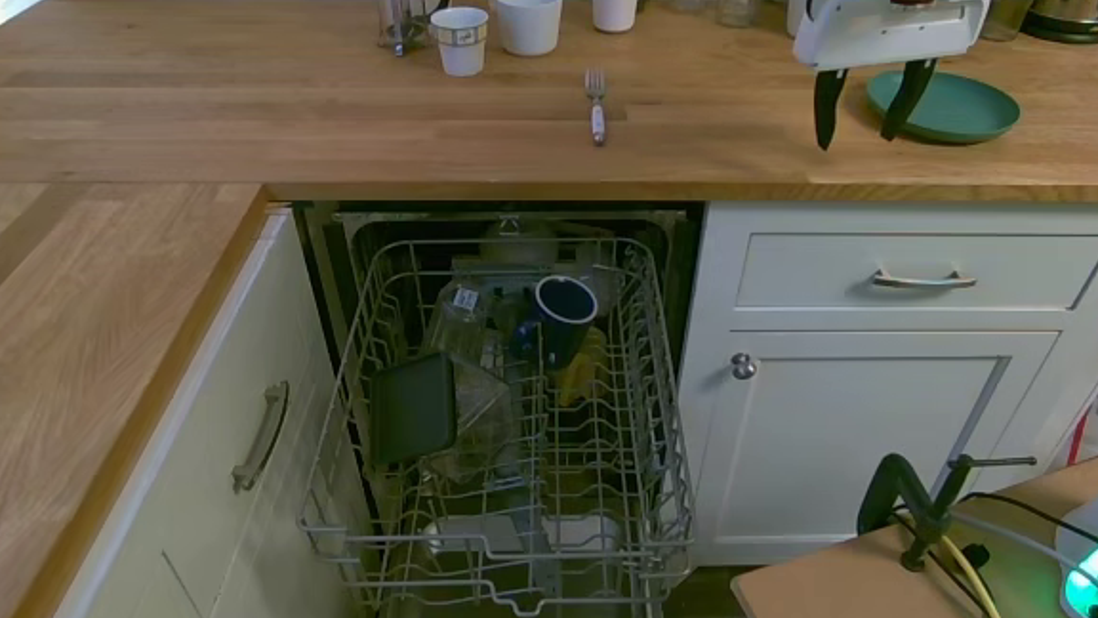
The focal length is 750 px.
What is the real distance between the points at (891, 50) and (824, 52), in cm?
7.7
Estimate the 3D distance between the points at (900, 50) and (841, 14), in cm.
9.1
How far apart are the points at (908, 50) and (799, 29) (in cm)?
11.8
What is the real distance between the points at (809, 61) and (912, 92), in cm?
14.9
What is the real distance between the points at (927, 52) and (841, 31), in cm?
11.3
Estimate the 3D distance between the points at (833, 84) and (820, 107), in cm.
3.5
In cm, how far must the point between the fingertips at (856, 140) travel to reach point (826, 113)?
7.0
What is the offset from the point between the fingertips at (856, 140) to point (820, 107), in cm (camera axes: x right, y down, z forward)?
-5.4, -2.8, -3.7
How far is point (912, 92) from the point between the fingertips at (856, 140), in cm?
7.2
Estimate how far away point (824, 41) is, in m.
0.720
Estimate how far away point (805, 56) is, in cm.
73.0
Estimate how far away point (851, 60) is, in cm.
74.2
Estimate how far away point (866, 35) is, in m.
0.730
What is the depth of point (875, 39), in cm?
73.5
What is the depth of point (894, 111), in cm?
82.1
